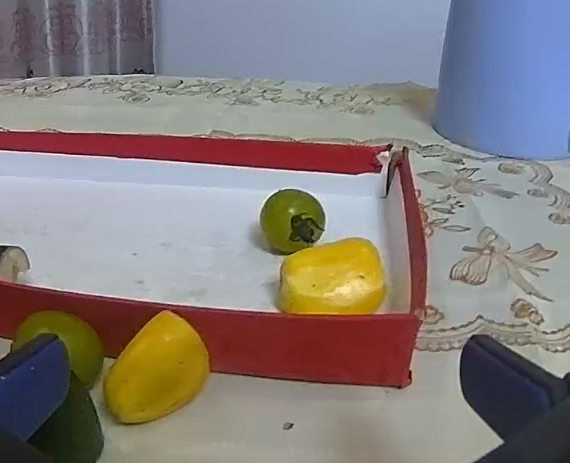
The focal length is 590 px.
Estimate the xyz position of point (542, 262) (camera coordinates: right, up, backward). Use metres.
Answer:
(0.147, -0.019, -0.318)

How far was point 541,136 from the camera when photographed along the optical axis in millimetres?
480

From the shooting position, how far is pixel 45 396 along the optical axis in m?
0.112

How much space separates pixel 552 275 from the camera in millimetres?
305

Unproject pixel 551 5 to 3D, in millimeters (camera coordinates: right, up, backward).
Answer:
(225, 186, -438)

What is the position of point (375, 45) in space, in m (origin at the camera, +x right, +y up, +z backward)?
(0.192, 0.387, -1.197)

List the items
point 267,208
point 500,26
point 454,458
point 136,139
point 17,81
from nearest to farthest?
point 454,458, point 267,208, point 136,139, point 500,26, point 17,81

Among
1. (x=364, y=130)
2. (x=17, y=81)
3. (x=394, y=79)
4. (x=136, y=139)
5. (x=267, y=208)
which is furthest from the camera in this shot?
(x=394, y=79)

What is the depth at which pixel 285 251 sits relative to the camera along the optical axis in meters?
0.313

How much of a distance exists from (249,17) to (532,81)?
95.1 cm

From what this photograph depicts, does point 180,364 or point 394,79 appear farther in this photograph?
point 394,79

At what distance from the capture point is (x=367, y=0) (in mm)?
1165

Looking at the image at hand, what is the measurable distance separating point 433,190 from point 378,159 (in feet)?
0.193

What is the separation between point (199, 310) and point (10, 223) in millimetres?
185

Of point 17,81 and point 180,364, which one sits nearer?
point 180,364

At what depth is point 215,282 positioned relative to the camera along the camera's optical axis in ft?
0.958

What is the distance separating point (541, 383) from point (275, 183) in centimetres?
30.1

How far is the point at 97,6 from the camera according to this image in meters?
1.308

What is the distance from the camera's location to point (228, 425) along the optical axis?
0.205 m

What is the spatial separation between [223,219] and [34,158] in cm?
15.5

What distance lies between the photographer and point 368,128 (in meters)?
0.539

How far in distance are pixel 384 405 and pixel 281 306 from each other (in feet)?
0.238

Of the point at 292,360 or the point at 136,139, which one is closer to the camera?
the point at 292,360
